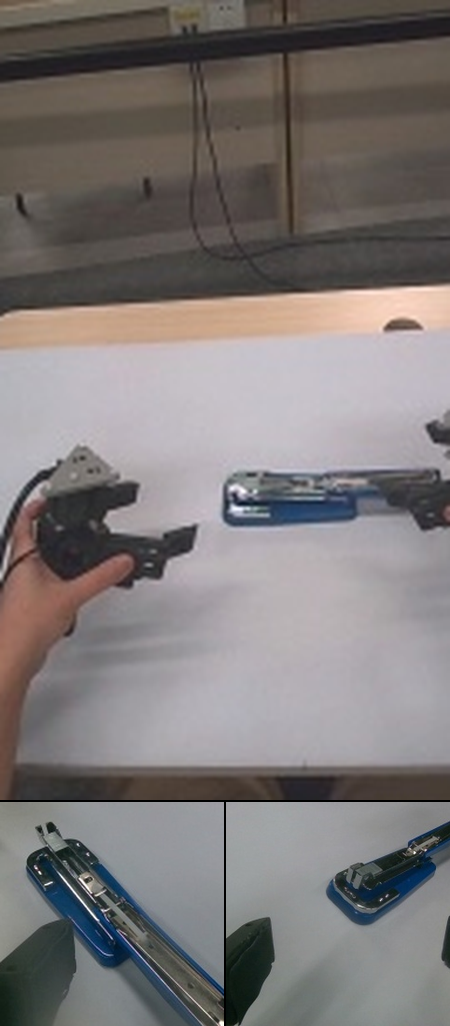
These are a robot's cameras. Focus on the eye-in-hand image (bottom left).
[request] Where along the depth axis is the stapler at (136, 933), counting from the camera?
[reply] 6.2 in
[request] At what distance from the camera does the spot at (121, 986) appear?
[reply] 6.7 in
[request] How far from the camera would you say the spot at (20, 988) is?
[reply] 2.6 in
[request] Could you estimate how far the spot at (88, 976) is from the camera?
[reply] 7.0 in
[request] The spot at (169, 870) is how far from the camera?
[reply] 9.2 in
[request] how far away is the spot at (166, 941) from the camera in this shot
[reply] 5.9 in
